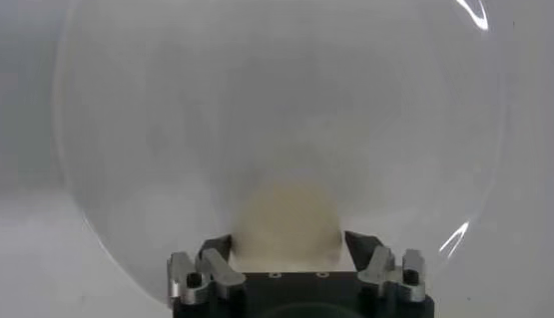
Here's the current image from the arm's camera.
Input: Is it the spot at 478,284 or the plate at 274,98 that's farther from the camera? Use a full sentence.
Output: Given the spot at 478,284 and the plate at 274,98, the farther one from the lens is the spot at 478,284.
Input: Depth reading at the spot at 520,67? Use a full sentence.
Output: Measured from the camera, the spot at 520,67 is 290 mm away.
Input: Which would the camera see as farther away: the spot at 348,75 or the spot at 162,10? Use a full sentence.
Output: As for the spot at 348,75 and the spot at 162,10, the farther away is the spot at 348,75.
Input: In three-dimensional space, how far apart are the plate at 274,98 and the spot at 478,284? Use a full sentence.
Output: The spot at 478,284 lies at a distance from the plate at 274,98 of about 258 mm.
